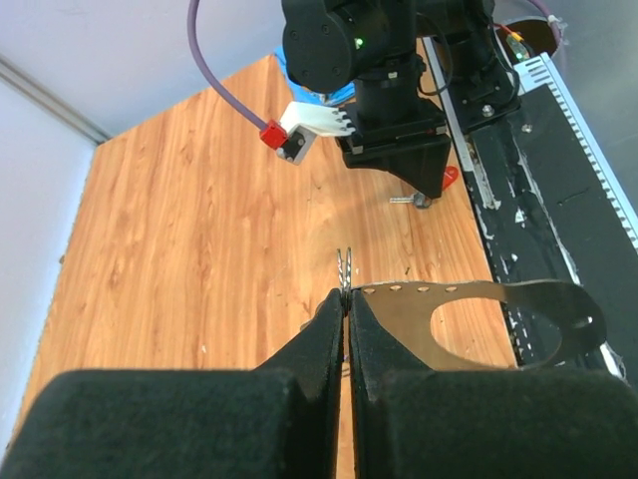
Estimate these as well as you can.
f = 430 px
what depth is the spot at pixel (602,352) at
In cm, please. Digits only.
32.5
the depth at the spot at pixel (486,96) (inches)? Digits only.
19.1
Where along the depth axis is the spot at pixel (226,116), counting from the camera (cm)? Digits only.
75.9
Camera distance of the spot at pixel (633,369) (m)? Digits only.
0.309
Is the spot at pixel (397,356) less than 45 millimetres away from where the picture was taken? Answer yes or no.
No
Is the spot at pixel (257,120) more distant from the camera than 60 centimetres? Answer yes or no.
No
